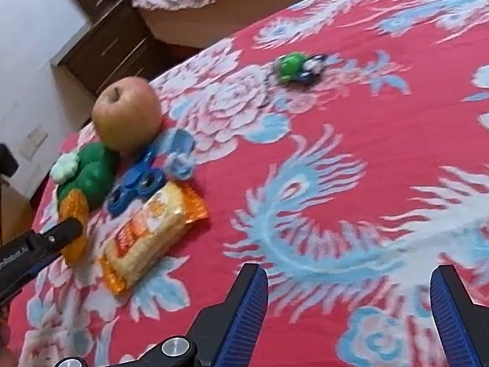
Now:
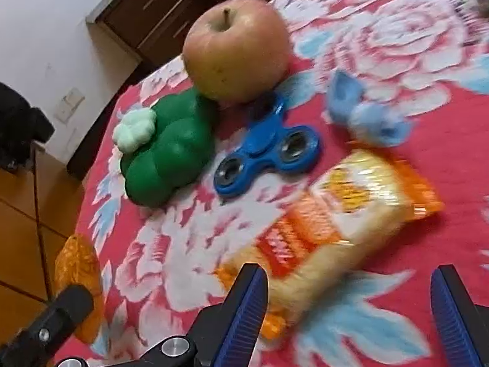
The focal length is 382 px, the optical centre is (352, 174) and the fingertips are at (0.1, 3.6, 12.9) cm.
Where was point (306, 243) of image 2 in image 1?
[134, 236]
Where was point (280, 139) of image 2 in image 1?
[143, 176]
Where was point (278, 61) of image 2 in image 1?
[149, 123]
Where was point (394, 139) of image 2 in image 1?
[185, 175]
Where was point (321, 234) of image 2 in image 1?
[140, 230]
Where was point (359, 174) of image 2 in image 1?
[164, 196]
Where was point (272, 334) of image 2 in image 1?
[117, 293]
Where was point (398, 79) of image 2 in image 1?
[215, 134]
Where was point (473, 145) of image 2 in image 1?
[238, 177]
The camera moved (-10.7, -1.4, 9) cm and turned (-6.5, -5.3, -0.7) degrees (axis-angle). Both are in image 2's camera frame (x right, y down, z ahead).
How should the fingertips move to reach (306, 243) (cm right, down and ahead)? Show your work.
Same point in image 1: (134, 236)
Lens distortion: too large to triangulate
Depth by eye: about 15.1 cm
Right of the camera = (x - centre x) * depth / focal length = (306 - 352) * 15.1 / 382 = -1.8 cm
Down from the camera = (y - centre y) * depth / focal length = (243 - 174) * 15.1 / 382 = 2.7 cm
Offset = (right, down, depth) - fingertips = (-1.8, 2.7, 15.1) - (0.1, 3.6, 12.9) = (-1.9, -0.9, 2.2) cm
If I closed now, would that point be between the fingertips? no
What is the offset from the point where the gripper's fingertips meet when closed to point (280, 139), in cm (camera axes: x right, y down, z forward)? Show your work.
Same point in image 1: (143, 176)
Lens distortion: too large to triangulate
Depth by eye: about 20.7 cm
Right of the camera = (x - centre x) * depth / focal length = (280 - 352) * 20.7 / 382 = -3.9 cm
Down from the camera = (y - centre y) * depth / focal length = (139 - 174) * 20.7 / 382 = -1.9 cm
Offset = (right, down, depth) - fingertips = (-3.9, -1.9, 20.7) - (0.1, 3.6, 12.9) = (-4.0, -5.5, 7.8) cm
If I closed now, would that point be between the fingertips? no
